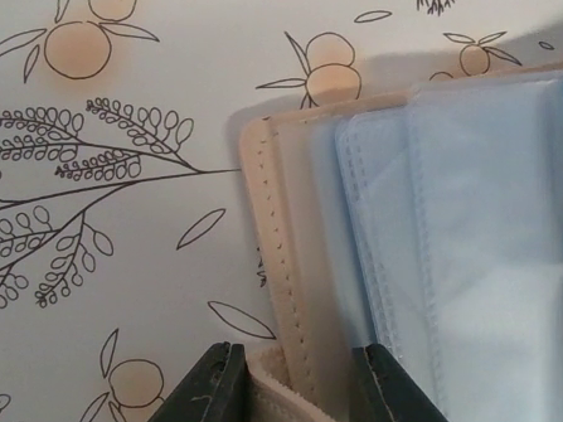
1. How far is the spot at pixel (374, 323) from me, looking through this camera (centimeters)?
9.9
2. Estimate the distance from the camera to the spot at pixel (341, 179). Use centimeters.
9.7
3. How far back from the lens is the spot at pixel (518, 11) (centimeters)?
11.0
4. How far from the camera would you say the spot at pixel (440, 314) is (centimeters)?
9.8
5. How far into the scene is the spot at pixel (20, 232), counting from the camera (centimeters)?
9.6
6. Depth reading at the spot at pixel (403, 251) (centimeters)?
9.7
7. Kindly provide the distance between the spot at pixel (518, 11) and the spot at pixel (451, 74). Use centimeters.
2.1
